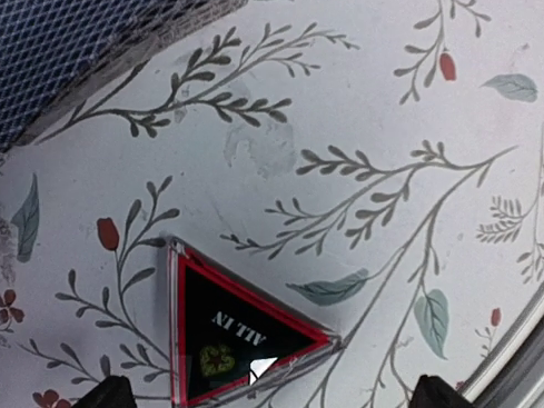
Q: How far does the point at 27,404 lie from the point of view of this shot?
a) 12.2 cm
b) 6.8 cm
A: a) 12.2 cm
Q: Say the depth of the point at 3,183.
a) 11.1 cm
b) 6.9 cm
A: a) 11.1 cm
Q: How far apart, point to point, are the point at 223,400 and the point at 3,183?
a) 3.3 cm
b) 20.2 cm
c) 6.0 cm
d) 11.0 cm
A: d) 11.0 cm
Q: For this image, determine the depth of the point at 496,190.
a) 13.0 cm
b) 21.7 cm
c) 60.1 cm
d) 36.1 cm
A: a) 13.0 cm
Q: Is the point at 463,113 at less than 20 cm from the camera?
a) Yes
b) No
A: a) Yes
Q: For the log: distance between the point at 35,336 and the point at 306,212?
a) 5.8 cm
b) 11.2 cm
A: b) 11.2 cm
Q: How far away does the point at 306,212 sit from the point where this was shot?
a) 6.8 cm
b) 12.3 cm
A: b) 12.3 cm
